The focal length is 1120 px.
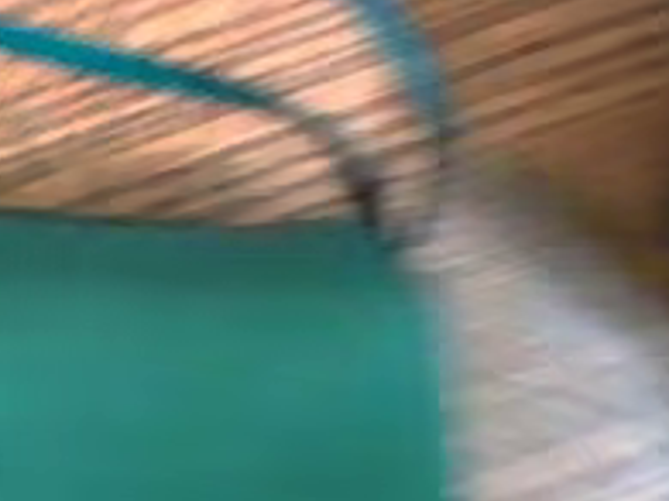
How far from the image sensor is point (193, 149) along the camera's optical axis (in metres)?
0.113

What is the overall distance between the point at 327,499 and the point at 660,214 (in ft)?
0.148

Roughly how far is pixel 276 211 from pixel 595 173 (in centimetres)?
3.3

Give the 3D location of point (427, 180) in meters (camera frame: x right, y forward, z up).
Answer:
(0.009, 0.118, 0.007)

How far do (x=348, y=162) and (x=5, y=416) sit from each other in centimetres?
4.3

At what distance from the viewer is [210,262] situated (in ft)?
0.371

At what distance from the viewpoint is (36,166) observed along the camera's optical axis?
109 millimetres

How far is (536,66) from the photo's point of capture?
12.0cm

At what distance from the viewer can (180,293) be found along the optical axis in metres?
0.112

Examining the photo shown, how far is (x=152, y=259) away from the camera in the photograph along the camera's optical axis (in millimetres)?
112

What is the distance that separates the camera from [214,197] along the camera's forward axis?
0.373 ft

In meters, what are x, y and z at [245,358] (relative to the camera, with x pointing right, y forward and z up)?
(-0.009, 0.114, -0.011)

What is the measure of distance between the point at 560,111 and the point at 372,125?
1.9cm

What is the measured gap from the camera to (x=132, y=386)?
0.366ft

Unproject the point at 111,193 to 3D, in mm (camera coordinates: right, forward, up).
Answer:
(-23, 111, 6)

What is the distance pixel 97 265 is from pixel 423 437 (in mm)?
38

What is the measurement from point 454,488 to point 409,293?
0.071ft

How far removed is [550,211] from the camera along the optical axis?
122 mm
